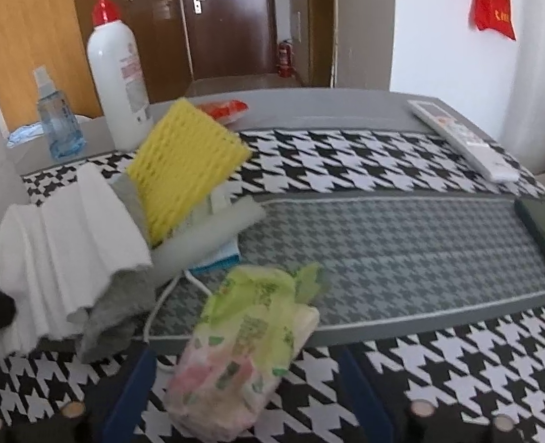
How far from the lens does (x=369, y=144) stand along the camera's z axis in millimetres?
301

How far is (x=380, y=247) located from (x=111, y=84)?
0.936ft

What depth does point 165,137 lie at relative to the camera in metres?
0.193

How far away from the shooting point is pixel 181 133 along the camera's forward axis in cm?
19.0

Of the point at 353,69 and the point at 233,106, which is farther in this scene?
the point at 353,69

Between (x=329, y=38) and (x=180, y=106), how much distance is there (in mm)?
2641

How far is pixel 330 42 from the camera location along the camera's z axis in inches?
91.09

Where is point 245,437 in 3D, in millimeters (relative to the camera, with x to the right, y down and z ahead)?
(-10, 89, 105)

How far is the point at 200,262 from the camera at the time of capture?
0.571 feet

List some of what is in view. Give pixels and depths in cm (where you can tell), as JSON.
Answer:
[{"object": "spray bottle", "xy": [57, 119], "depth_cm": 29.9}, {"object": "white foam block", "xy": [211, 235], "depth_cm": 17.7}, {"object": "houndstooth cloth", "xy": [448, 377], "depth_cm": 12.1}, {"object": "remote", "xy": [464, 139], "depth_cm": 28.7}, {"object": "mask", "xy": [70, 245], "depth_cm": 13.7}, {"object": "yellow foam net", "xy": [181, 164]}]

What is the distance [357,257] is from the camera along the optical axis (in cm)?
18.4

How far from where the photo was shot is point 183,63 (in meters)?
3.015

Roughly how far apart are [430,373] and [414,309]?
38mm

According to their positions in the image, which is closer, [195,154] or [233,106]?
[195,154]

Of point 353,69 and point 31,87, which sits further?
point 353,69

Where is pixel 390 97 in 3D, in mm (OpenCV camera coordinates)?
(188, -201, 439)

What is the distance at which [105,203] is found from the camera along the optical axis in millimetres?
147

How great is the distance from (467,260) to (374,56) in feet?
4.547
